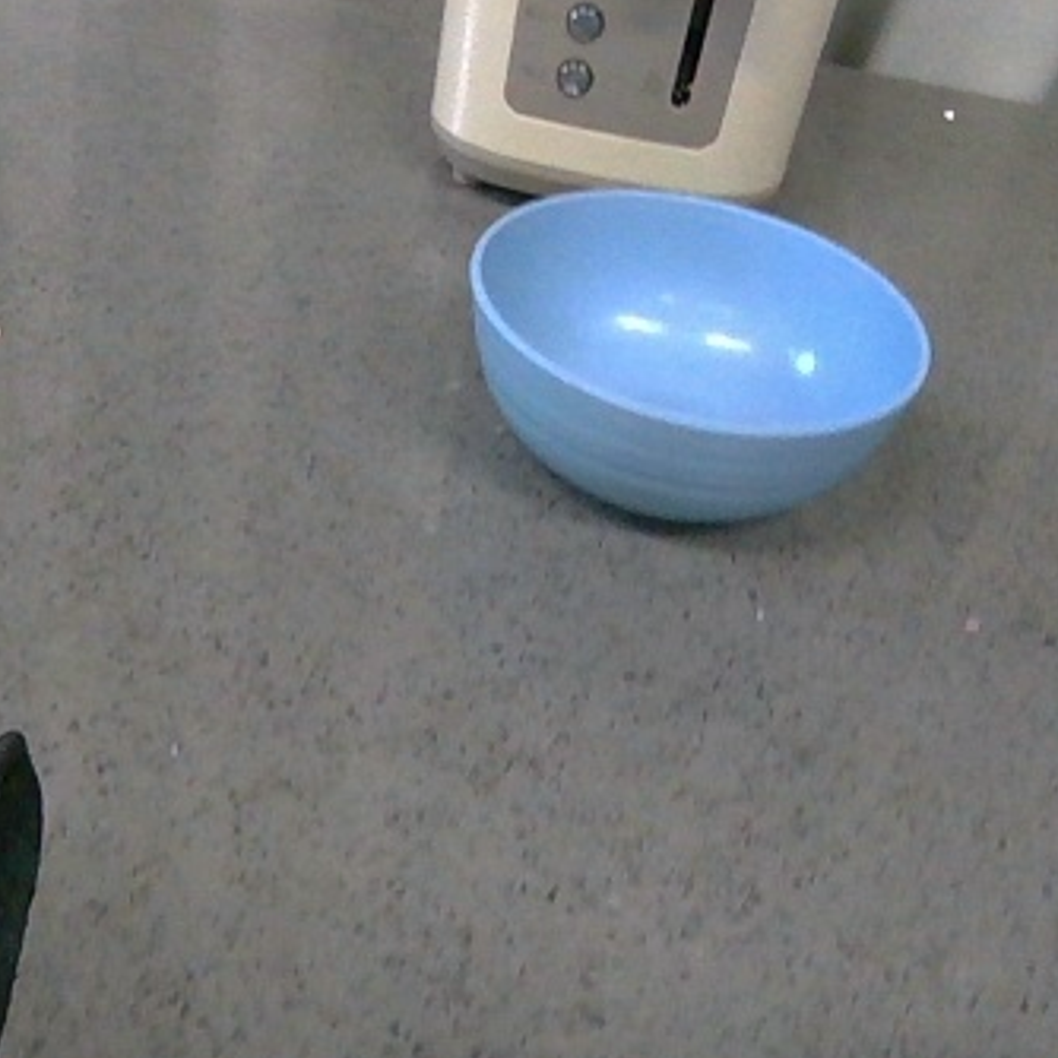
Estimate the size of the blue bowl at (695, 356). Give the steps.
True span ≈ 12.8 cm
Opposite edges: (483, 356), (929, 356)
Apparent span = 929 - 483 = 446 px
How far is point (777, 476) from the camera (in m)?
0.335
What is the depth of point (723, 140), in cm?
49.1
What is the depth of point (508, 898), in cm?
27.0
